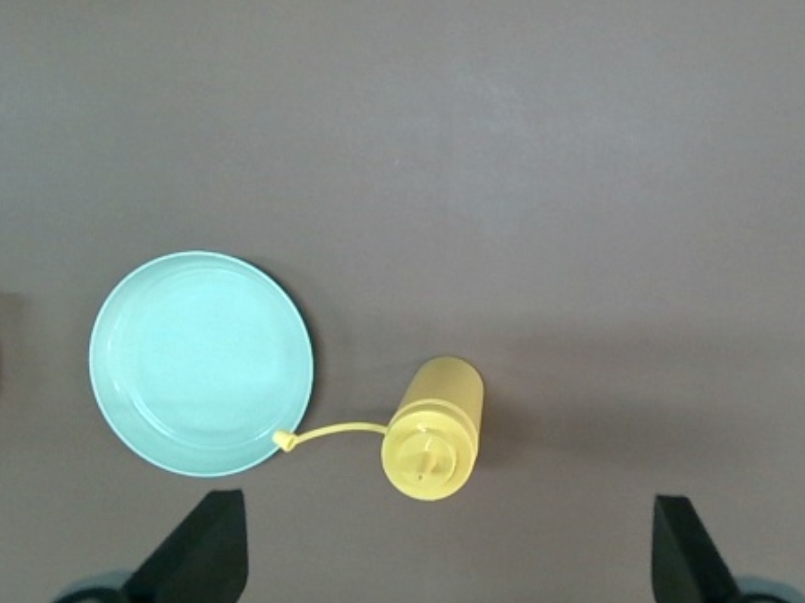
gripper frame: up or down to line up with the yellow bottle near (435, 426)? Down
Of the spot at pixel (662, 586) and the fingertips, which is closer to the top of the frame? The fingertips
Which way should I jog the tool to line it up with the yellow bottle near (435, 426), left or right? Left
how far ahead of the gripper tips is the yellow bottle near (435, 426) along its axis 28.1cm
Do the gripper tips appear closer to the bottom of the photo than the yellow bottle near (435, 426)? Yes
